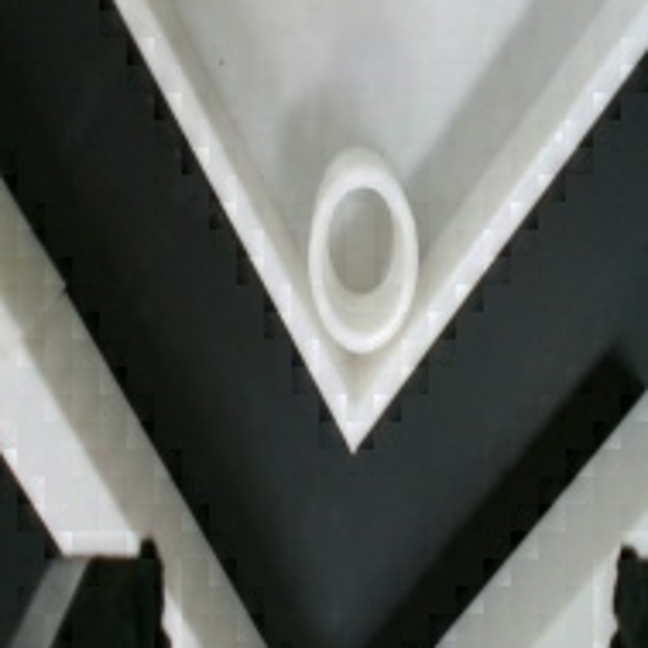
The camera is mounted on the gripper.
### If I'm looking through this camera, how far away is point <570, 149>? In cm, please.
15.2 cm

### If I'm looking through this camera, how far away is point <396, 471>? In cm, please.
20.4 cm

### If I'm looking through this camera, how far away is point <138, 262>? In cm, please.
19.1 cm

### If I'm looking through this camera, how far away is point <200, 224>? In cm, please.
18.8 cm

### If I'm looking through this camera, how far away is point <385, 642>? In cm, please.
21.6 cm

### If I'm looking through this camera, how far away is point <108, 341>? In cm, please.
19.6 cm

